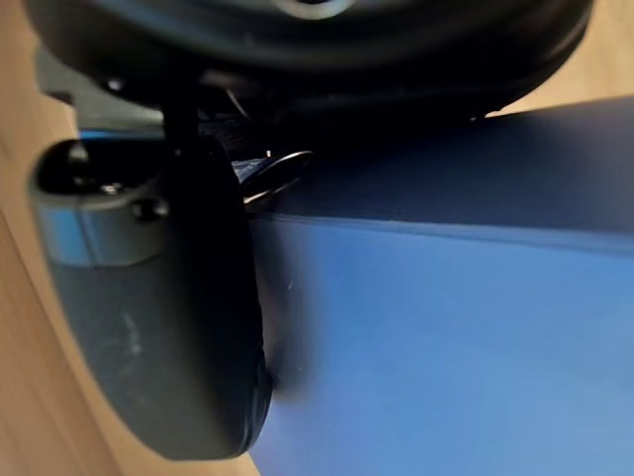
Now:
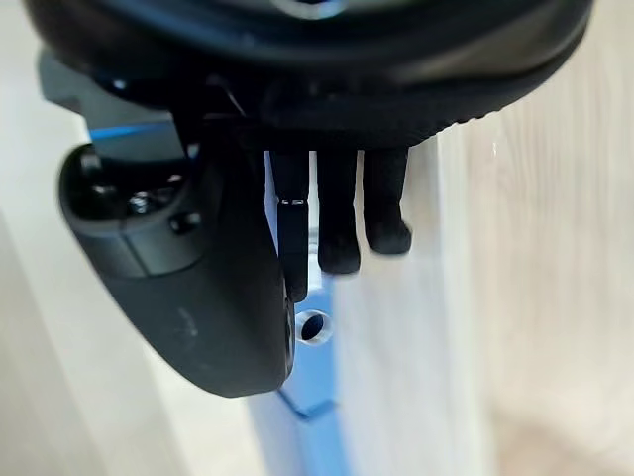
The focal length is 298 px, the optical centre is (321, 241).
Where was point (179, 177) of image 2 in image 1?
moved
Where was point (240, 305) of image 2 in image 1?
on the gripper
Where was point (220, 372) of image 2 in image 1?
on the gripper
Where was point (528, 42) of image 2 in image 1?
on the gripper
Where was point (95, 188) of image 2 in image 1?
on the gripper
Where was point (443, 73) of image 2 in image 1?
on the gripper
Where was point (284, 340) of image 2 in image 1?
on the gripper
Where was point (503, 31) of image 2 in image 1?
on the gripper
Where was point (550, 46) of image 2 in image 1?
on the gripper
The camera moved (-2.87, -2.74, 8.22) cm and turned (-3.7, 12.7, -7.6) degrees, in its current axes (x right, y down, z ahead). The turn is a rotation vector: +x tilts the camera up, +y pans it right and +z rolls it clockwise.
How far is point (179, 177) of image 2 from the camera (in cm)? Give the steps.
In image 1: it moved, so can't triangulate
Depth by eye ≈ 4.9 cm
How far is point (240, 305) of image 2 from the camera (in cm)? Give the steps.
In image 1: it moves with the camera, so can't triangulate
Depth by eye ≈ 6.1 cm
